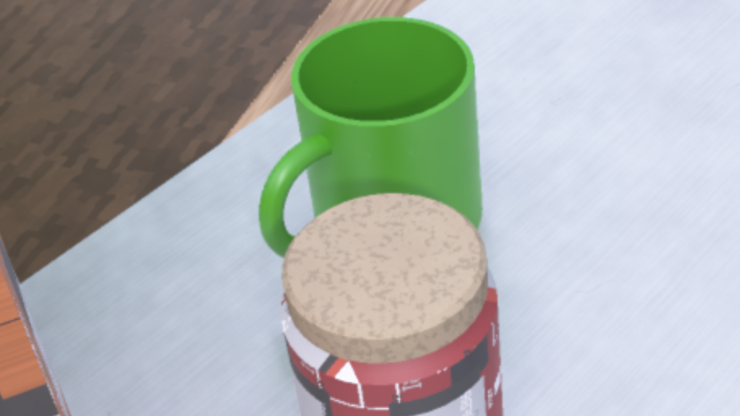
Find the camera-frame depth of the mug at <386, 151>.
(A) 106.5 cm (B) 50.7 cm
(B) 50.7 cm
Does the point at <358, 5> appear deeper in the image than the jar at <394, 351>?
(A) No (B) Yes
(B) Yes
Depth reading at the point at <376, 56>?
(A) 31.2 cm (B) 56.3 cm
(B) 56.3 cm
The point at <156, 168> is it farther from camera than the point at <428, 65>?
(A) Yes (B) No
(A) Yes
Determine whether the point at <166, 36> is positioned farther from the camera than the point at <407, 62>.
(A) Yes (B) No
(A) Yes
